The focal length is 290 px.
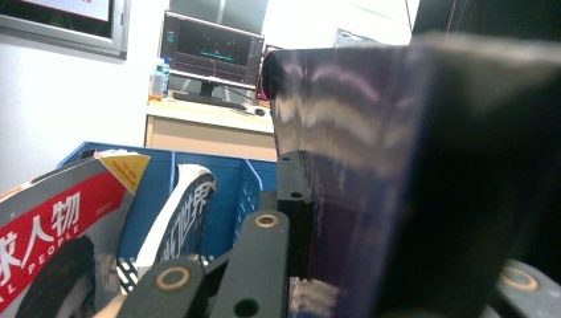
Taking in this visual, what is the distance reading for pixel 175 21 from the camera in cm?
168.9

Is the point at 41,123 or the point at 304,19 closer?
the point at 41,123

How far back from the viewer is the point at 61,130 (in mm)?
1272

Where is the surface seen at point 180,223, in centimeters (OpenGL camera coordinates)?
(-8.7, -5.5, -24.7)

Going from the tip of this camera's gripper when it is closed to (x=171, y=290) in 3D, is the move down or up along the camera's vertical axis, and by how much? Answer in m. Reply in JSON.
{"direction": "down", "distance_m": 0.018}

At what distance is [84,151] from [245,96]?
5.950 feet

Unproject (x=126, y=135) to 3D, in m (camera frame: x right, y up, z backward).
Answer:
(-0.745, 0.112, -1.372)

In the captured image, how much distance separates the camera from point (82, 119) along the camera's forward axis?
1286 mm

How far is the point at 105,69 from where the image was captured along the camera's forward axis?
1.26 meters

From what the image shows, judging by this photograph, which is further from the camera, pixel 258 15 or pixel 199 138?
pixel 258 15

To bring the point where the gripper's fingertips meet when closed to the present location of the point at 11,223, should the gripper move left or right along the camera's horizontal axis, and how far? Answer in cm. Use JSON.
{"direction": "left", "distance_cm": 16.6}

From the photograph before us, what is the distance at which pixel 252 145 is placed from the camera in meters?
1.62

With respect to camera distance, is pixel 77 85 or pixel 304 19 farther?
pixel 304 19

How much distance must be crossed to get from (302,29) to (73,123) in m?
1.88

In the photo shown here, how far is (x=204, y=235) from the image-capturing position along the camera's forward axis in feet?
1.17

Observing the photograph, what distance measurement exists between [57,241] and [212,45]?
176.5 centimetres

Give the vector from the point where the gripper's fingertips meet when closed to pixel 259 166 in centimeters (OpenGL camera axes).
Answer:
(-3.6, -0.1, -24.4)

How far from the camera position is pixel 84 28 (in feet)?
3.93

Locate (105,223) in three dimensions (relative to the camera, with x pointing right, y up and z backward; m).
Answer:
(-0.170, -0.062, -0.275)

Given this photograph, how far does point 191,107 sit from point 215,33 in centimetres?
56.1

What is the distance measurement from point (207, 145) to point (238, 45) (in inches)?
28.11

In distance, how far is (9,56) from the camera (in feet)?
3.75

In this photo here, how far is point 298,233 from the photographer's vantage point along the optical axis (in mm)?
89

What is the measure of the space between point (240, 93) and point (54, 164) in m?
1.15

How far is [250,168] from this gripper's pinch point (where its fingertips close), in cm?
20.7

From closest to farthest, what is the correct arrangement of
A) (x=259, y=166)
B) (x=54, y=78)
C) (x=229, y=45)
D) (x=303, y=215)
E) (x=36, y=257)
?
(x=303, y=215)
(x=36, y=257)
(x=259, y=166)
(x=54, y=78)
(x=229, y=45)

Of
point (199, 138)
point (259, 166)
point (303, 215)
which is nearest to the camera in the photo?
point (303, 215)
